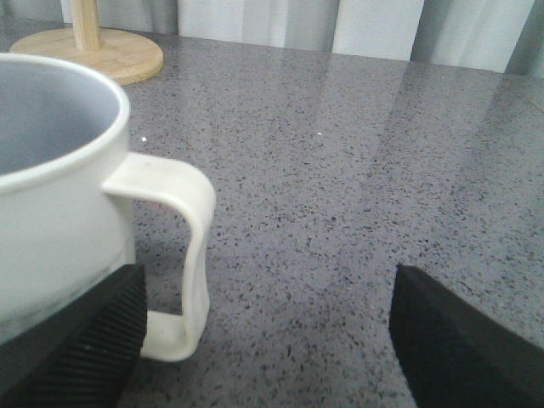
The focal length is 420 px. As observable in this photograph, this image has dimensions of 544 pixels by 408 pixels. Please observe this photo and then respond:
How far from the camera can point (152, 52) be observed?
40.7 centimetres

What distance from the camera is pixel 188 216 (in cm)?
11.3

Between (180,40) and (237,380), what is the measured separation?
41.3 cm

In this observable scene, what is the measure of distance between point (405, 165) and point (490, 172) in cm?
6.4

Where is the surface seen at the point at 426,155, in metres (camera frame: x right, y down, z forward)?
(0.120, -0.030, 0.321)

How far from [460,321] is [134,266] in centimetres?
7.8

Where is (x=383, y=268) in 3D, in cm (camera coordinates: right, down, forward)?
(5.9, 3.8, 21.7)

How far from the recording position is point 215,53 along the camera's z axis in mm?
456

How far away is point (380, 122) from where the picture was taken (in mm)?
362

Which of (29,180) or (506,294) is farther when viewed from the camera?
(506,294)

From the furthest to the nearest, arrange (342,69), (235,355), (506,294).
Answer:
1. (342,69)
2. (506,294)
3. (235,355)

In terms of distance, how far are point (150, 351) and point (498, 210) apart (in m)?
0.23

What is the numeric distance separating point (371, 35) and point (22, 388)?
19.85 inches

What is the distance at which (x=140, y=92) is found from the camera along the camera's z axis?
0.36 m

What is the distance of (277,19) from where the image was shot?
1.594ft

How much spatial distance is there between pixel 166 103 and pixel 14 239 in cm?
26.8

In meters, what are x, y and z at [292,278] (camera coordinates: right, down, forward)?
(0.012, 0.041, 0.204)

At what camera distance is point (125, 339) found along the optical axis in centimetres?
9.9

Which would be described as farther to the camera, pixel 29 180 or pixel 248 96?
pixel 248 96

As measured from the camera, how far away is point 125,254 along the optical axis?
0.449 feet

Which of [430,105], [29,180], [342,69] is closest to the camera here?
[29,180]

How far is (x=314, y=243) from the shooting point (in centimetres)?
22.6

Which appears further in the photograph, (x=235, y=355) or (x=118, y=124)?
(x=235, y=355)
